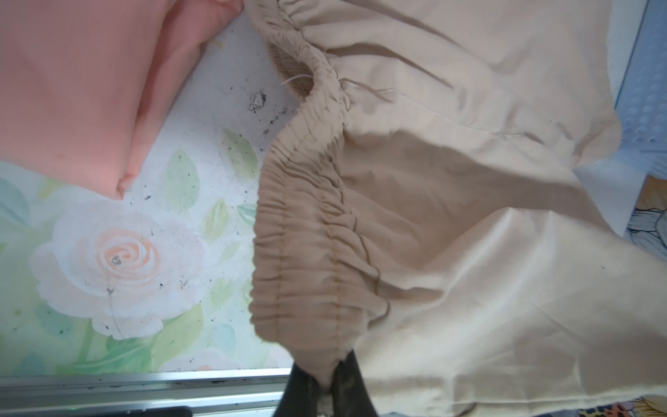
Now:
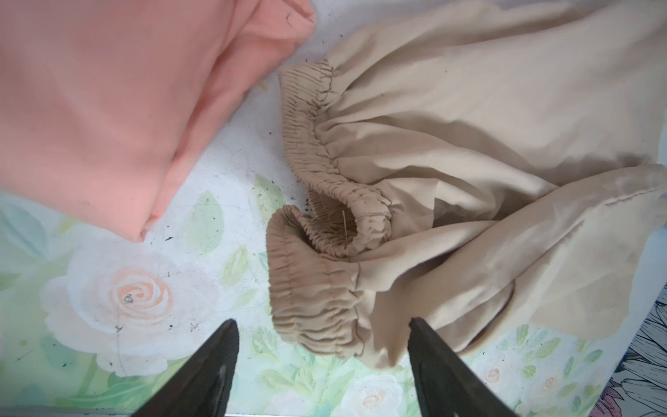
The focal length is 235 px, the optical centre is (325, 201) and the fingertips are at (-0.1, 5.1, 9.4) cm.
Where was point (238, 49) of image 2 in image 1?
[187, 5]
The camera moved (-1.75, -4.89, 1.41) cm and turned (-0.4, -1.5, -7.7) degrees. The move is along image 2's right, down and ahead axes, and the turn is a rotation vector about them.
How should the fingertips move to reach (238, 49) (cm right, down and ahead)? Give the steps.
In image 1: (187, 5)
Lens distortion: small
With the camera's turn undone = (187, 5) rotated by (0.4, 1.5, 7.7) degrees = (222, -11)
Disparity in y = -11 − 49 = -60 px
Pixels from centre = -11 − 201 = -212 px
Depth = (focal length × move down − pixels from centre × move ahead) / disparity = (235 × (-4.89) − (-212) × 1.41) / (-60) = (-1149.15 − (-298.92)) / (-60) = -850.23 / (-60) = 14.2 cm
Right of the camera ≈ -5.3 cm
Down from the camera ≈ -8.6 cm
From the fingertips = (right, down, depth) − fingertips = (-5.3, -8.6, 14.2) − (-0.1, 5.1, 9.4) = (-5.2, -13.7, 4.8) cm
If I closed now, would that point be between the fingertips? no
